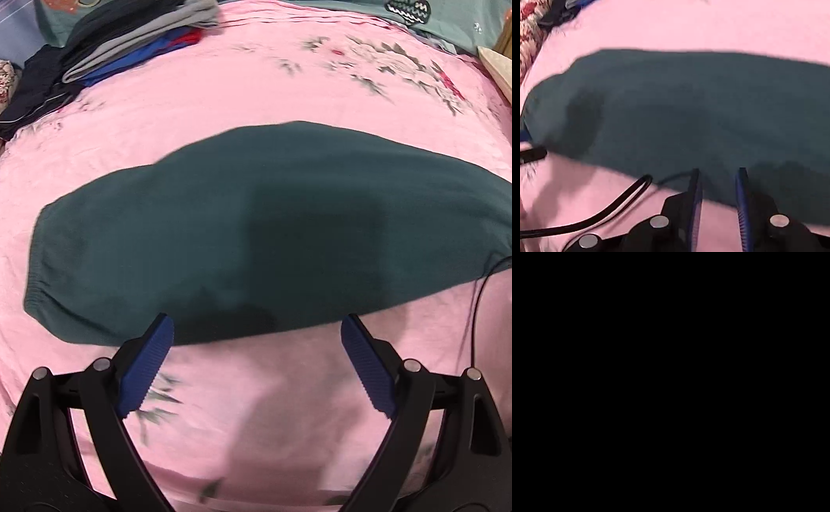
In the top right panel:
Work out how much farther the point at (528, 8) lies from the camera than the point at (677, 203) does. 56.5 centimetres
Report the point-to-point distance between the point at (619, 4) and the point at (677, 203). 45.7 centimetres
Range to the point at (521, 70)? 68.4 centimetres
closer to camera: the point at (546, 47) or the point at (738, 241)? the point at (738, 241)
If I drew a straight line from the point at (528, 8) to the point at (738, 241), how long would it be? 92.5 centimetres
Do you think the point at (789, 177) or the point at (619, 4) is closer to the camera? the point at (789, 177)
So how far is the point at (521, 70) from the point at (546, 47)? 13.8 centimetres
